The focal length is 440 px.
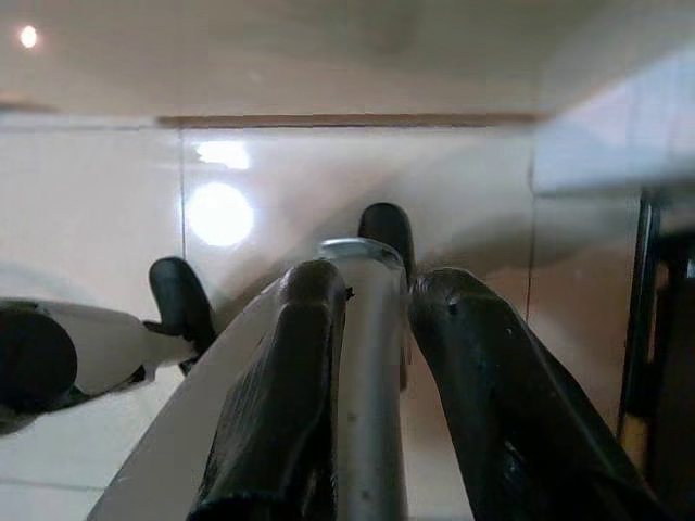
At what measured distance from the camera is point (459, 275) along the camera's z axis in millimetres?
103

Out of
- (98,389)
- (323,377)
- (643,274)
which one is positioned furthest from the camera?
(643,274)

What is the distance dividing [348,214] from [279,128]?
147 millimetres

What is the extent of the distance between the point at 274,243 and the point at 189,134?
0.629ft

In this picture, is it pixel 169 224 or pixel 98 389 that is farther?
pixel 169 224

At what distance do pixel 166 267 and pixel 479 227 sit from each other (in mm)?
438

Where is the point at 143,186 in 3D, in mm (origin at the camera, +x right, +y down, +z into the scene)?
(-298, -101, 641)

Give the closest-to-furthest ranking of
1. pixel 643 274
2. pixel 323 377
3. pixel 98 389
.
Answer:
pixel 323 377 → pixel 98 389 → pixel 643 274

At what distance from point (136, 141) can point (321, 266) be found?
62.8 centimetres

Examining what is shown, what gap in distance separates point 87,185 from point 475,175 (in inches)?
21.90

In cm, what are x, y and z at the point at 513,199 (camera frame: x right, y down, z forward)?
(21.8, -7.4, 58.0)

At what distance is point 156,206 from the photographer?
0.640 m

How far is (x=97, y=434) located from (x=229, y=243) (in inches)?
15.14

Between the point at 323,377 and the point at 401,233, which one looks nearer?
the point at 323,377

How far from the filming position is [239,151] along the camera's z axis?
60.6 centimetres

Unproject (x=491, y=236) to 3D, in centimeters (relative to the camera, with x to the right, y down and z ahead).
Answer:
(19.3, -2.6, 59.2)

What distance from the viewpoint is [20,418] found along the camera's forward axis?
319 millimetres

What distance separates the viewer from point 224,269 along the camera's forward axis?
63.2cm

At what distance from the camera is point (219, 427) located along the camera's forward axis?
0.062m

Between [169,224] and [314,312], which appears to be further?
[169,224]

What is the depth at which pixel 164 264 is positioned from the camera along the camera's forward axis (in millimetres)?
622

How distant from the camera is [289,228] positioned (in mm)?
618

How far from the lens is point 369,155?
1.929 feet
